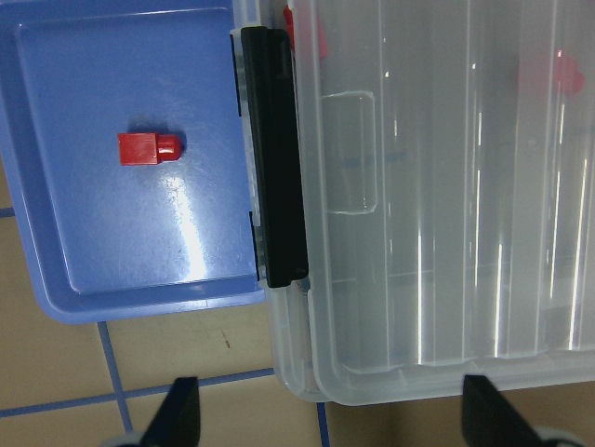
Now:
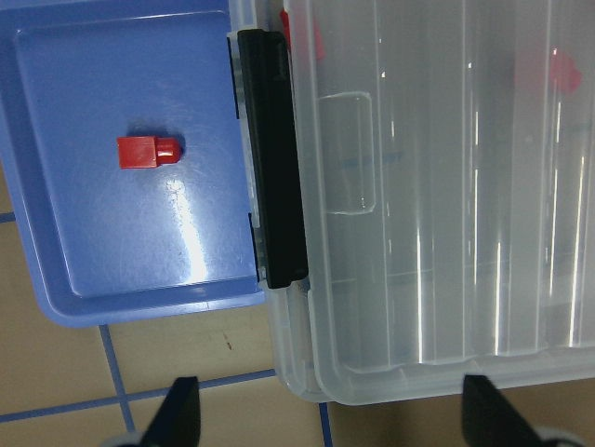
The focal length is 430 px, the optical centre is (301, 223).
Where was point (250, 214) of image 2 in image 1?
[251, 213]
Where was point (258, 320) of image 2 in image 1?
[258, 319]
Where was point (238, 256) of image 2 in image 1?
[238, 254]
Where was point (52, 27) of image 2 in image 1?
[54, 22]
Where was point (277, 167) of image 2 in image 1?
[279, 165]
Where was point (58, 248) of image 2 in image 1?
[57, 244]
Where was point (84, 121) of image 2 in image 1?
[84, 117]
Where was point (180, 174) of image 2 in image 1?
[181, 171]
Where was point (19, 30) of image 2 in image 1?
[20, 24]
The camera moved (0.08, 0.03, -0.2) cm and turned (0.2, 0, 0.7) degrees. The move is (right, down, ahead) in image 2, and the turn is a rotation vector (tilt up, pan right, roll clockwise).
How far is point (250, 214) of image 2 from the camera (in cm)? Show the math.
In image 1: (251, 213)
Lens distortion: small
Corrected for the turn = (251, 213) rotated by (-0.2, 0, -0.7) degrees = (251, 215)
Parallax in x = 251 - 250 = 1 px, too small to triangulate
Estimated depth ~ 32.3 cm
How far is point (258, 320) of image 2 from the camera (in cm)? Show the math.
In image 1: (258, 319)
Lens distortion: small
Corrected for the turn = (258, 319) rotated by (-0.2, 0, -0.7) degrees = (259, 321)
Parallax in x = 259 - 258 = 1 px, too small to triangulate
Estimated depth ~ 50.7 cm
